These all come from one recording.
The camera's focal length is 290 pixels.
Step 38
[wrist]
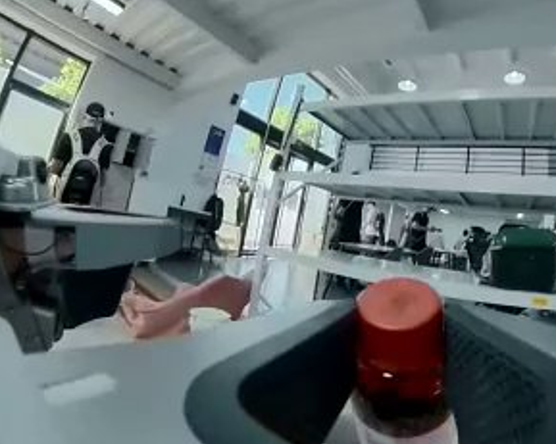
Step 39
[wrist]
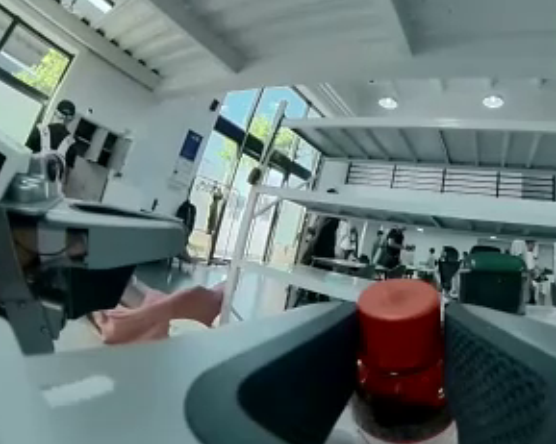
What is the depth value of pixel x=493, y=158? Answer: 1.27 meters.
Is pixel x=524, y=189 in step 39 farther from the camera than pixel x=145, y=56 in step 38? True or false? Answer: True.
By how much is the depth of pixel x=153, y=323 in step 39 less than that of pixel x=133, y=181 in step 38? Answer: 2.25 meters.
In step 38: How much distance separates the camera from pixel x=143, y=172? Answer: 3.77 meters.
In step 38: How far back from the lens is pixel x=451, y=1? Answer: 1.36 meters.
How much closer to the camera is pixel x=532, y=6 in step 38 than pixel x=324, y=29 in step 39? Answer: 1.05 meters.
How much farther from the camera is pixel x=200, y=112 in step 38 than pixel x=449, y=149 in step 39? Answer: 3.29 meters.
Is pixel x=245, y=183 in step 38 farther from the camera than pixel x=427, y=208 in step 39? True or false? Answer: True.
